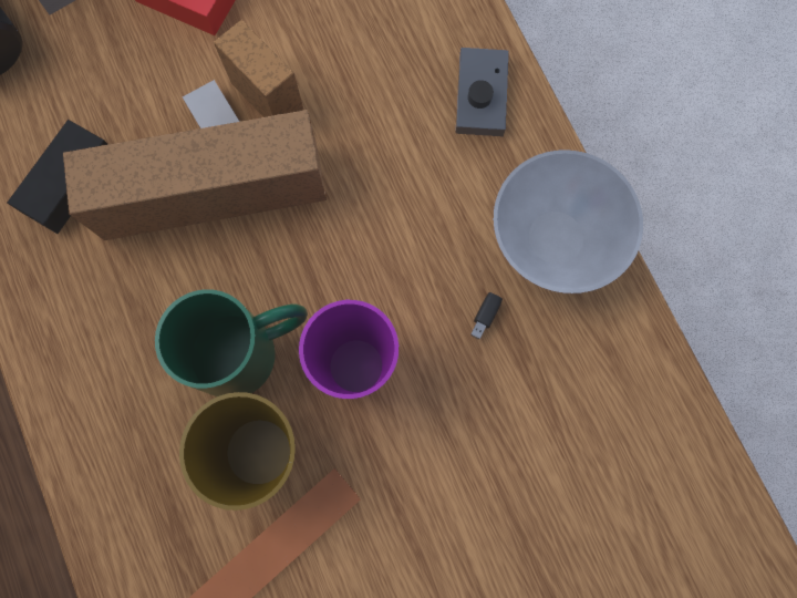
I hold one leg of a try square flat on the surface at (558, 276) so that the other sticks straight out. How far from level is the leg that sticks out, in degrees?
40°.
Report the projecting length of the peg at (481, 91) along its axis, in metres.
0.011 m.
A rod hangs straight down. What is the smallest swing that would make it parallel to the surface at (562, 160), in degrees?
22°.
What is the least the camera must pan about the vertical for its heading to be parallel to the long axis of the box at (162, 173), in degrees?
79°.
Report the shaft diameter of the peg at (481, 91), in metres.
0.021 m.
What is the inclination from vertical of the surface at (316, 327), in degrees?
7°.
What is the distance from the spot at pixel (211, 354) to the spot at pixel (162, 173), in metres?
0.149 m.
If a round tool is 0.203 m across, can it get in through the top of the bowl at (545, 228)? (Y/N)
N.
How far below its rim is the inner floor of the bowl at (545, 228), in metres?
0.046 m.
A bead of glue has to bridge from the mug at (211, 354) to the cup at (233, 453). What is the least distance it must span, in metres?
0.007 m.
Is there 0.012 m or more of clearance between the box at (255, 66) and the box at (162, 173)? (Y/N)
Y.
